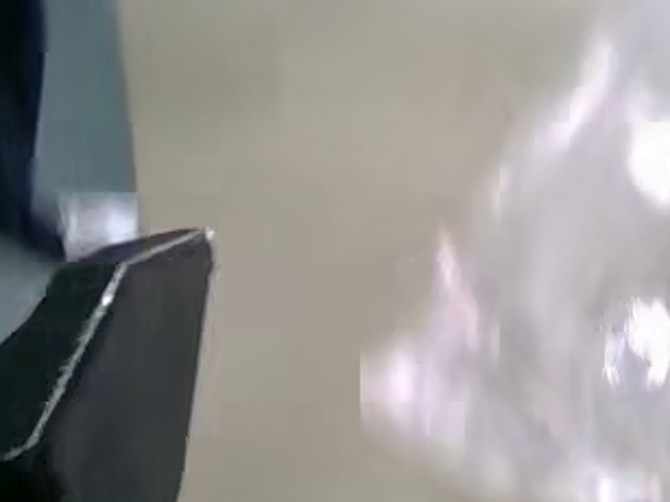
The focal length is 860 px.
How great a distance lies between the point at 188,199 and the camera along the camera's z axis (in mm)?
263

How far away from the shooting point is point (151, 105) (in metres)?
0.290

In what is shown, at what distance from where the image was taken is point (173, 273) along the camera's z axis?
0.292ft

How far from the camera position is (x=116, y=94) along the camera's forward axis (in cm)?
29.8

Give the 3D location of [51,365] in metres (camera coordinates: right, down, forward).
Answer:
(-0.021, 0.009, 0.068)

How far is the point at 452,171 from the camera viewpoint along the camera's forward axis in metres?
0.256

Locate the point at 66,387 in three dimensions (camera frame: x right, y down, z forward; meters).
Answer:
(-0.019, 0.010, 0.065)

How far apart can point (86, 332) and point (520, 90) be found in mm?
227

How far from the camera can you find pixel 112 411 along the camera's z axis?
0.070 metres

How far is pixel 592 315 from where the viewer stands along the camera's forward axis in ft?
0.724

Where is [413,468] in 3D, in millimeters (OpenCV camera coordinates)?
(18, 49, 197)

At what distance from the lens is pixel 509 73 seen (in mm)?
281

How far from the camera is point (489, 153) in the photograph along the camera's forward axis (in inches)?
10.17
